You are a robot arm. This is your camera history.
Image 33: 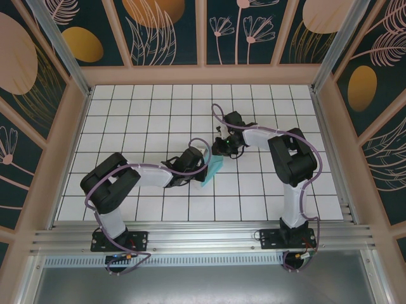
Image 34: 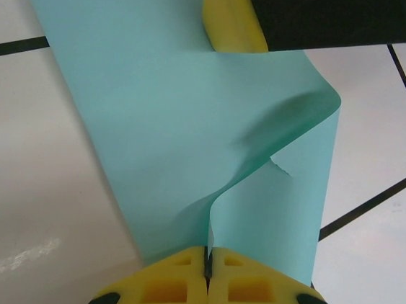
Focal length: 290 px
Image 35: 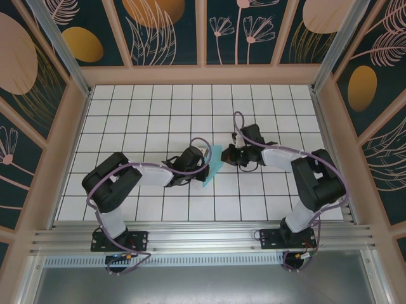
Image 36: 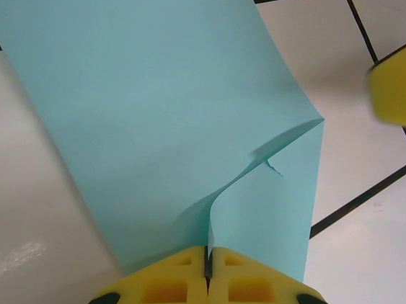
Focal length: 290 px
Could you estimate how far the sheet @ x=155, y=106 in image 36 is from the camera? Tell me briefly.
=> Around 101 mm.
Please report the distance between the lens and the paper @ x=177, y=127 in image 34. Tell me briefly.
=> That's 102 mm.
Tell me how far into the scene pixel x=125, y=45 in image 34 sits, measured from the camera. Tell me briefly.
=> Roughly 103 mm from the viewpoint.
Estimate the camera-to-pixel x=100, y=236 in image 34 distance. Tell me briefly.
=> Depth: 88 mm.
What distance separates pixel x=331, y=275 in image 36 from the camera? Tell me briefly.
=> Roughly 114 mm from the viewpoint.
